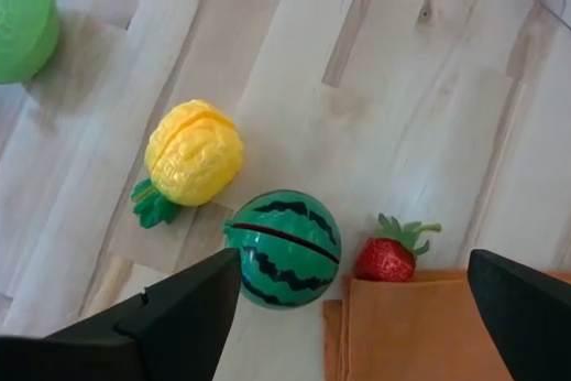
What lateral correction lines the TCP up with the watermelon in m?
Left by 0.028 metres.
What's the depth to the watermelon in m?
Approximately 0.169 metres.
